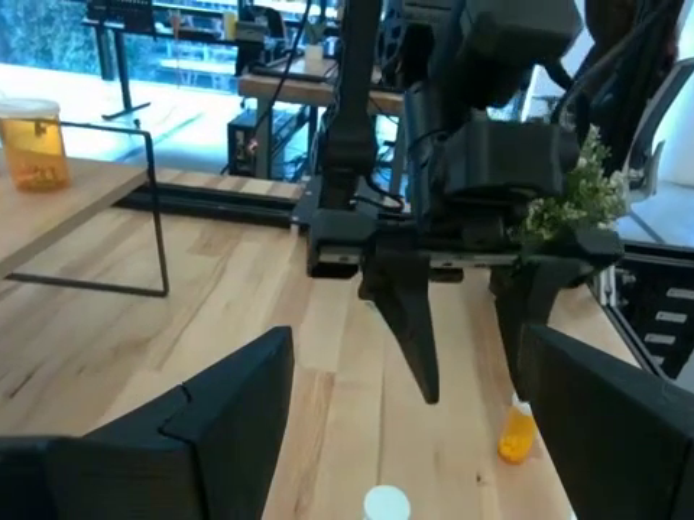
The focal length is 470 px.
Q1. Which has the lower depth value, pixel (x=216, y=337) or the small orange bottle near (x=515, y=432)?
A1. small orange bottle near (x=515, y=432)

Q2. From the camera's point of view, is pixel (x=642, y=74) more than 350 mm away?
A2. Yep.

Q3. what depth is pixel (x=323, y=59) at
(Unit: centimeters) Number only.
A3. 244.7

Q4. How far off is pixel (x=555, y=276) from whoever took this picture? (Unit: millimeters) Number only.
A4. 255

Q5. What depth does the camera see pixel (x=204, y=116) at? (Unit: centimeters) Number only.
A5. 408.1

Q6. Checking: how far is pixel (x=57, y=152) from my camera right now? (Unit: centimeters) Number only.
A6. 37.8

